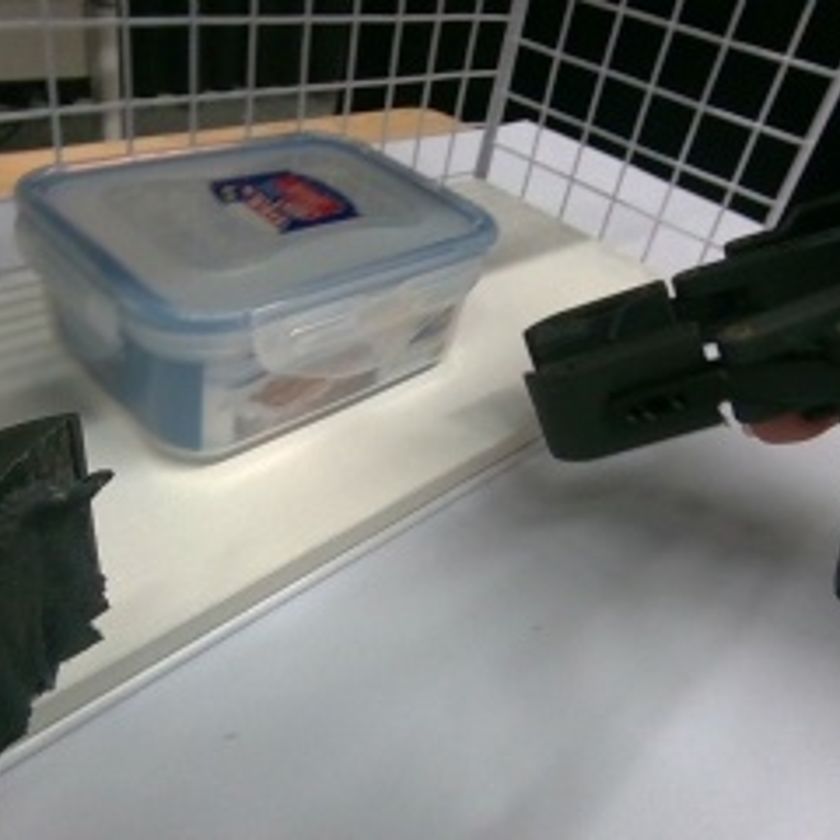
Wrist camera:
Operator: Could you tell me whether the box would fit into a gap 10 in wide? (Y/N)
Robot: Y
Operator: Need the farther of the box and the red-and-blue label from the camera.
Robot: That would be the red-and-blue label.
